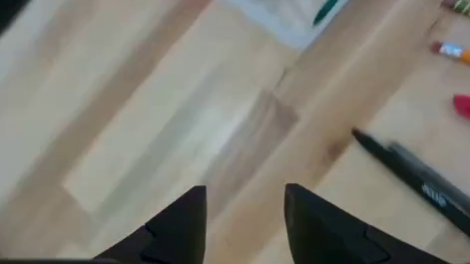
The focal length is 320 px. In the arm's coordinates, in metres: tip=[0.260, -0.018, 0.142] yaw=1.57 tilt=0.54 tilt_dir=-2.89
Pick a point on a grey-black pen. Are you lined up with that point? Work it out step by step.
Grey-black pen: at (451, 192)
Where the gripper would land: (259, 201)
Gap right in the image ≈ 0.140 m
Gap up in the image ≈ 0.006 m
Image right, in the arm's axes = (cos(yaw), sin(yaw)) = (cos(1.57), sin(1.57)) = (0.001, 1.000)
Image up, in the arm's axes = (-sin(yaw), cos(yaw)) = (-1.000, 0.001)
Move = gap right * image right + gap up * image up = 0.140 * (0.001, 1.000) + 0.006 * (-1.000, 0.001) = (-0.006, 0.140) m
Target = tip + move = (0.260, -0.018) + (-0.006, 0.140) = (0.254, 0.122) m
Distance to move = sqrt((-0.006)^2 + 0.140^2) = 0.140 m
Lined up (within 0.02 m)? 0.140 >= 0.02, so no
